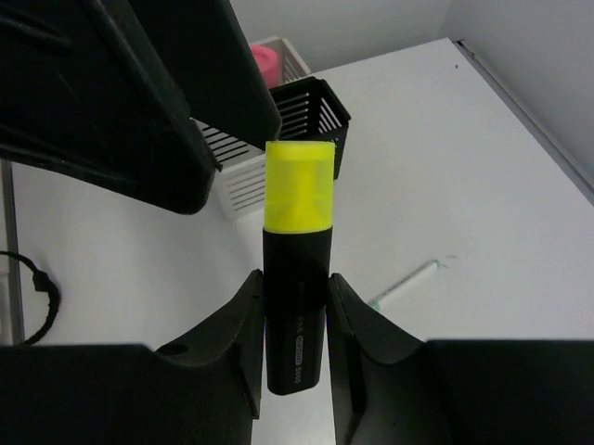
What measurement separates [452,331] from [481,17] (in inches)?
21.48

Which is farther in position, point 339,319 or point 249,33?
point 249,33

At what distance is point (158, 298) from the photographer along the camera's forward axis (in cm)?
40.4

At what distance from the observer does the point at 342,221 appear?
456 millimetres

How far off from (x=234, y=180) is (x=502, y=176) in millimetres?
361

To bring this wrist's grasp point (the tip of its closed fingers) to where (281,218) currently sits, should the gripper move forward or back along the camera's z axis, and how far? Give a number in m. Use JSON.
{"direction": "back", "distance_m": 0.022}

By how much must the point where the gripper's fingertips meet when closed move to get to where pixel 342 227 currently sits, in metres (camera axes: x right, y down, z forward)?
(0.050, -0.021, 0.303)

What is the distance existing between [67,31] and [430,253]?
1.408ft

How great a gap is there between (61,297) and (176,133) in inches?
16.71

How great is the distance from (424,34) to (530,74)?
0.787 ft

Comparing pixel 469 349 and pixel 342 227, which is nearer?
pixel 469 349

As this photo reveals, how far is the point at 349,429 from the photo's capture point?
0.080m

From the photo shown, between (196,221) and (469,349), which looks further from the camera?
(196,221)

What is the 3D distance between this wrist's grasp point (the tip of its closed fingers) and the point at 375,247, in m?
0.305

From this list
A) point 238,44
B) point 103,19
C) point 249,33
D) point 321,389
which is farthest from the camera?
point 249,33

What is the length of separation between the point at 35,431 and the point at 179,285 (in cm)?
40.3

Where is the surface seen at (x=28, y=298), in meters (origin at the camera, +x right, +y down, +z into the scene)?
(-0.303, 0.078, 0.397)

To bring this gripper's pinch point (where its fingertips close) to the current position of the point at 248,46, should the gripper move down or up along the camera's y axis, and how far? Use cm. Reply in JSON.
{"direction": "up", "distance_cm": 8.3}

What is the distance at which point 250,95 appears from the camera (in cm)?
12.7

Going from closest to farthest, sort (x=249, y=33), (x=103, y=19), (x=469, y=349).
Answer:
(x=469, y=349) < (x=103, y=19) < (x=249, y=33)

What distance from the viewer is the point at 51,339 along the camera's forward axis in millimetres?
380

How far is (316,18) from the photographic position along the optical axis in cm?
59.9

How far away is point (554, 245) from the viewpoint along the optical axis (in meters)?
0.449

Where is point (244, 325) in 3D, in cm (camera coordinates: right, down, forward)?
(-1.5, 2.4, 9.0)

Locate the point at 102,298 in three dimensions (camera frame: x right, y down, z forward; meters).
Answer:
(-0.223, 0.079, 0.402)

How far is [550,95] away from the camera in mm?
551

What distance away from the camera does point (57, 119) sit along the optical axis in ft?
0.222
